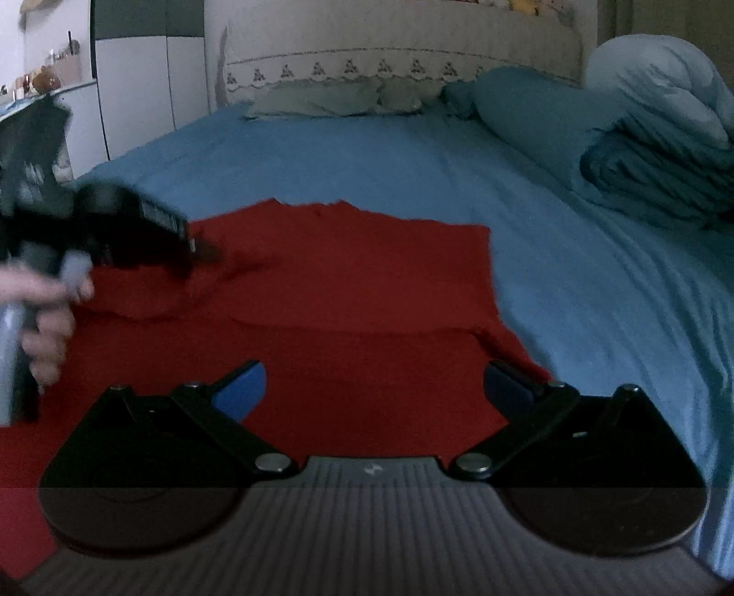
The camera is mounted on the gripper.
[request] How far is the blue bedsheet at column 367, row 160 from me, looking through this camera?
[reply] The blue bedsheet at column 367, row 160 sits about 60.4 cm away.
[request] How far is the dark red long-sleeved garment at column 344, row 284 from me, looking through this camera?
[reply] The dark red long-sleeved garment at column 344, row 284 sits about 28.2 cm away.
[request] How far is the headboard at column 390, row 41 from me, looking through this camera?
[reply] The headboard at column 390, row 41 sits about 124.8 cm away.
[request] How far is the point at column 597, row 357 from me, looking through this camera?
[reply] The point at column 597, row 357 sits about 21.5 cm away.
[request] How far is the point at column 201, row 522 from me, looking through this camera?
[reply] The point at column 201, row 522 sits about 3.6 cm away.
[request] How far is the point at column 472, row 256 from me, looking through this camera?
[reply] The point at column 472, row 256 sits about 31.7 cm away.
